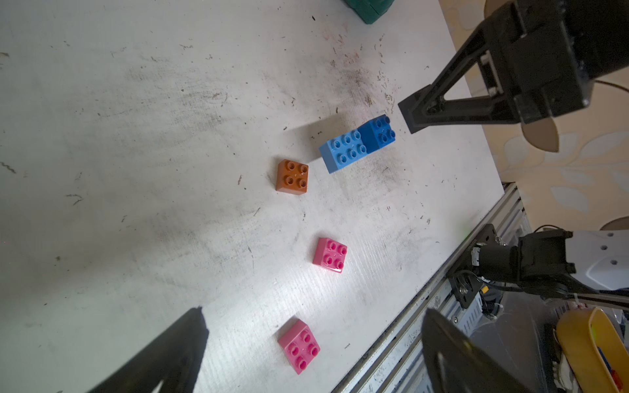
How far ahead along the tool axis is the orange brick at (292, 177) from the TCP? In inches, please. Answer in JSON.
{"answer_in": 6.4}
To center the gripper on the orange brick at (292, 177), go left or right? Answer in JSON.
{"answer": "left"}
